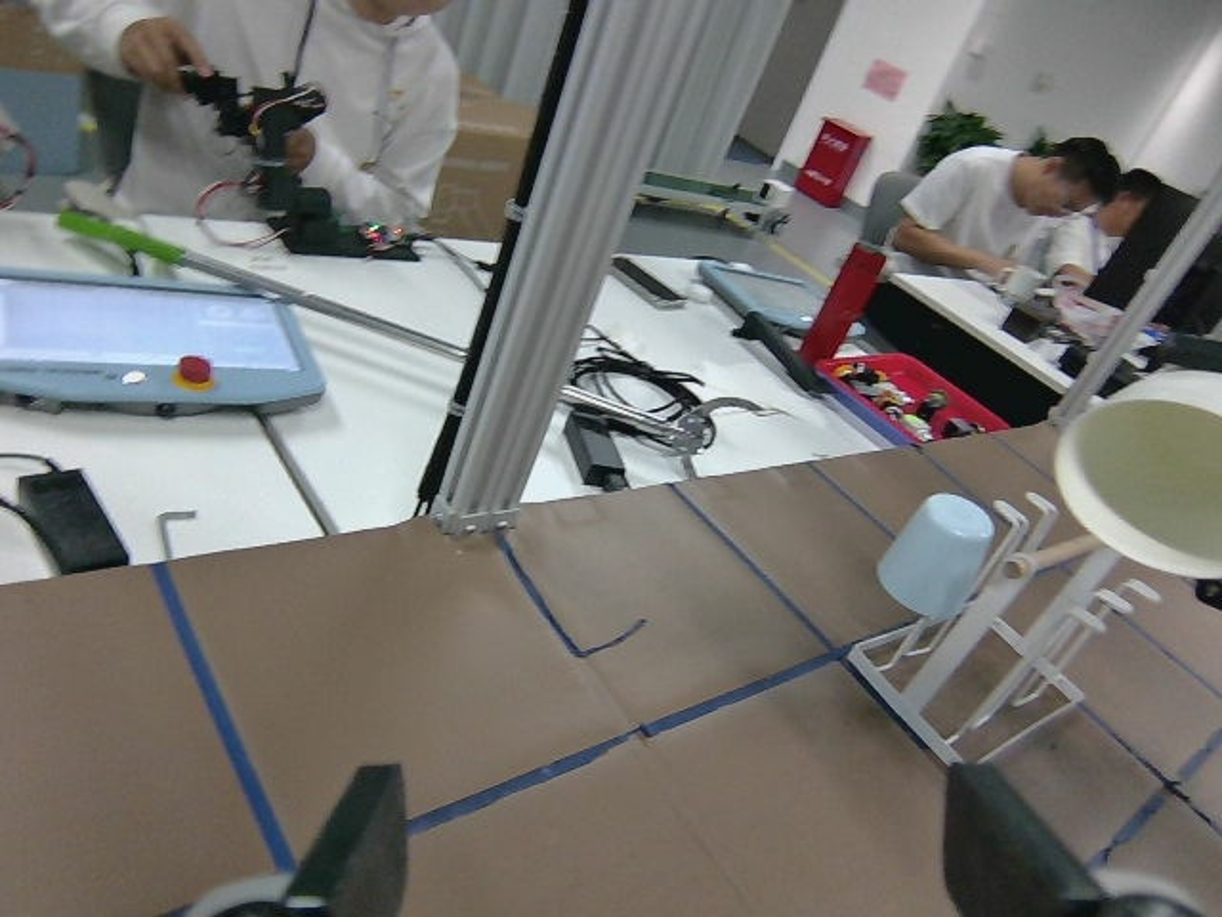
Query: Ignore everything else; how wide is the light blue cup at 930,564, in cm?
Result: About 6.8 centimetres.
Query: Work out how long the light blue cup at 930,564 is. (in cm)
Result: About 10.1 centimetres.
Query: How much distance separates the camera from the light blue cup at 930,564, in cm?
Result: About 71.0 centimetres.
